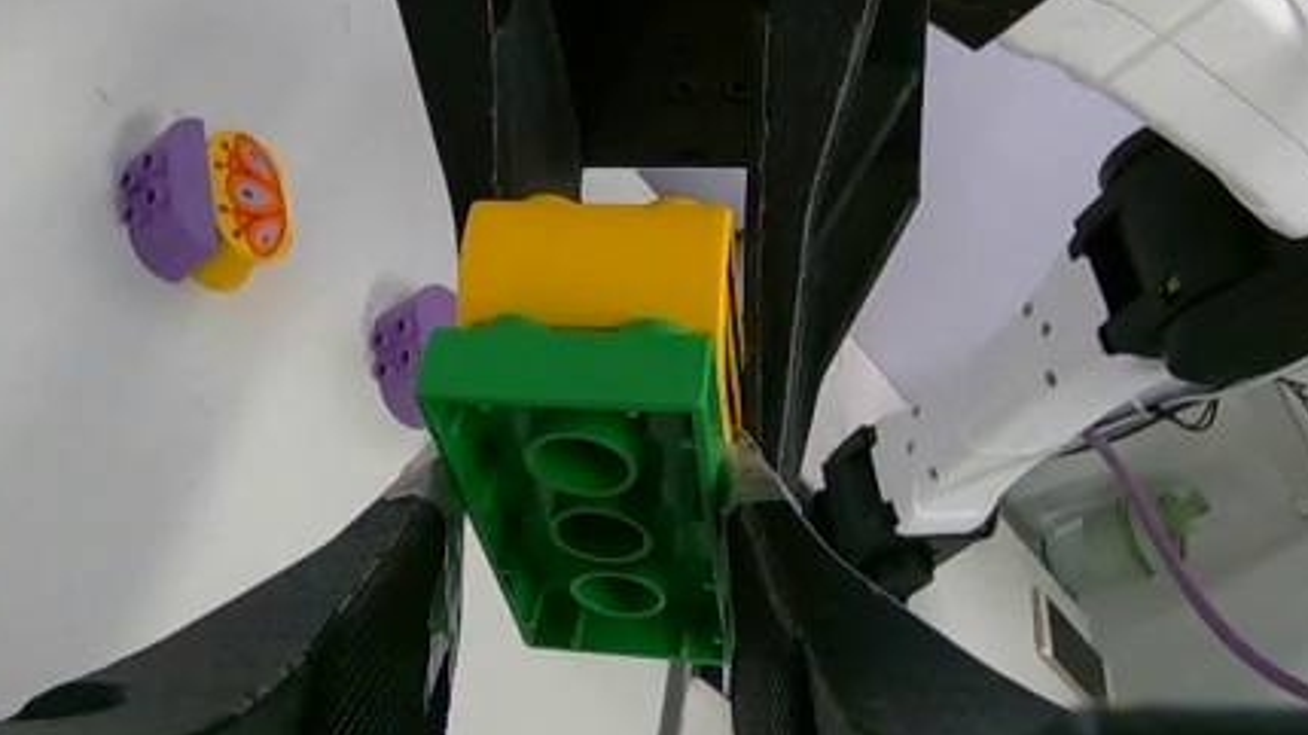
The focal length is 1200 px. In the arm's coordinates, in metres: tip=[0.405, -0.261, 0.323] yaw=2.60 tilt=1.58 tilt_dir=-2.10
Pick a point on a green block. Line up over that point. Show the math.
Green block: at (577, 440)
Spot straight below the gripper: (591, 475)
Gap right in the image ≈ -0.010 m
Gap up in the image ≈ -0.003 m
Image right, in the arm's axes = (cos(yaw), sin(yaw)) = (cos(2.60), sin(2.60)) = (-0.857, 0.516)
Image up, in the arm's axes = (-sin(yaw), cos(yaw)) = (-0.516, -0.857)
Move = gap right × image right + gap up × image up = -0.010 × (-0.857, 0.516) + (-0.003) × (-0.516, -0.857) = (0.010, -0.003) m
Goal = tip + move = (0.405, -0.261) + (0.010, -0.003) = (0.415, -0.264) m
Distance to move = √(0.010² + (-0.003)²) = 0.010 m
Lined up already (within 0.02 m)? 0.010 < 0.02, so yes
